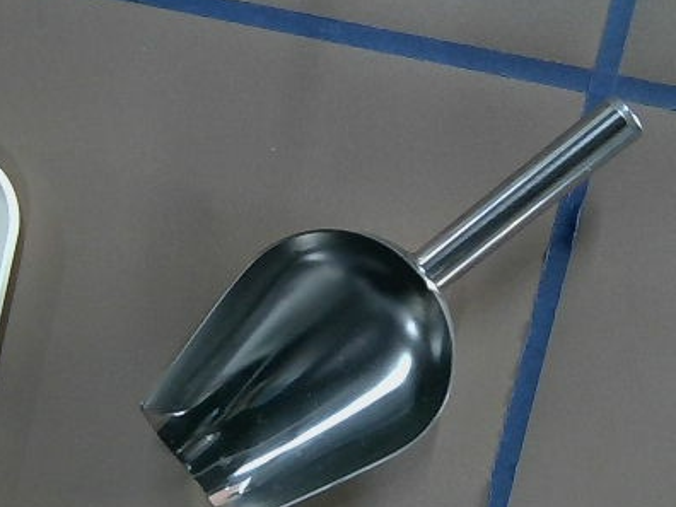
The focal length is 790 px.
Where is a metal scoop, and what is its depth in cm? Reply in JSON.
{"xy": [316, 378], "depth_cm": 32.8}
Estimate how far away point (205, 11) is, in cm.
35.8
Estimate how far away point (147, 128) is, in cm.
36.4
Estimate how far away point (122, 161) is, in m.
0.37
